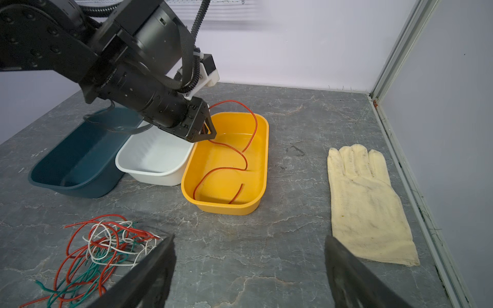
Question: If I poke the blue tray near <77, 170> on its left side, will it slide toward the centre of the photo? Answer in JSON.
Answer: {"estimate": "yes"}

Question: The blue tray near <77, 170> never gets reached by a sideways scan starting at the image centre if the scan goes which way, right or left? Answer in JSON.
Answer: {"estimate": "right"}

Question: Gust hitting the cream glove on its outward-facing side: would it move right or left in the photo? Answer in JSON.
Answer: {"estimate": "left"}

